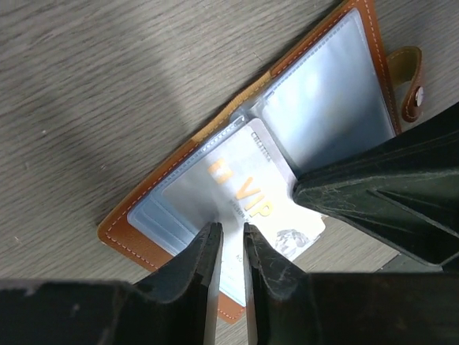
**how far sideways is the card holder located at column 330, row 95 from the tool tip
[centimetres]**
4.8 right

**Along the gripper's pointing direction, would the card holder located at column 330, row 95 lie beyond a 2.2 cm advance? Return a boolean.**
True

